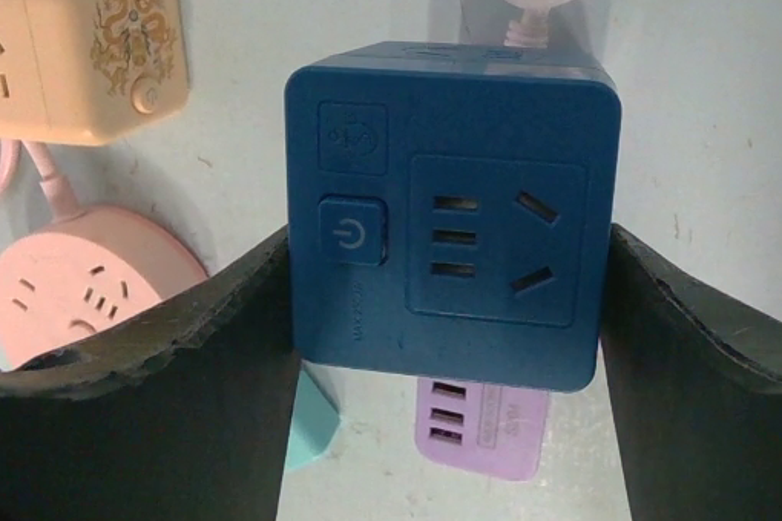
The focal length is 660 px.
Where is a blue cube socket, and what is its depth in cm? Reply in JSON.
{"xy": [454, 138], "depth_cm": 11.1}
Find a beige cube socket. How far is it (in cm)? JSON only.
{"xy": [57, 36], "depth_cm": 20.3}
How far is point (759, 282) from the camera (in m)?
0.235
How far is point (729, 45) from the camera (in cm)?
21.2
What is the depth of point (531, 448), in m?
0.244
